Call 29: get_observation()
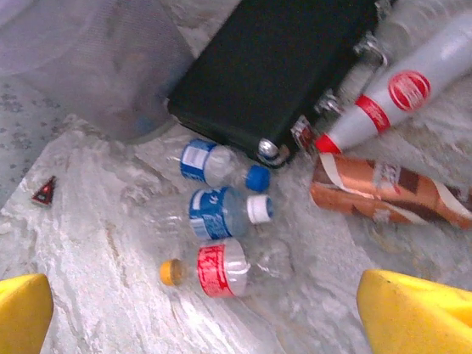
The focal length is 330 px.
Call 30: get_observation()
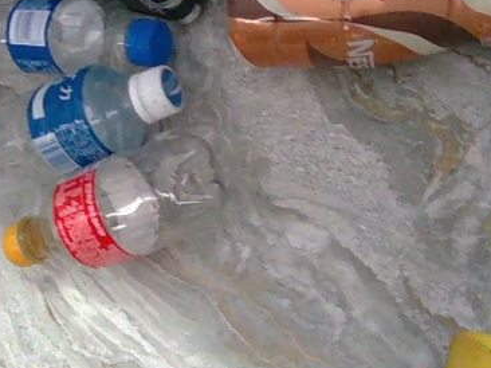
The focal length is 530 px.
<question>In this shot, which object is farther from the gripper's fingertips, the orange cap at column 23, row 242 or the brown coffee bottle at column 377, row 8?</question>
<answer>The orange cap.</answer>
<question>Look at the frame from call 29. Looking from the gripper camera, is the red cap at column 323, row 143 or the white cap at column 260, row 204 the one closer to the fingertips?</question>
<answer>The white cap.</answer>
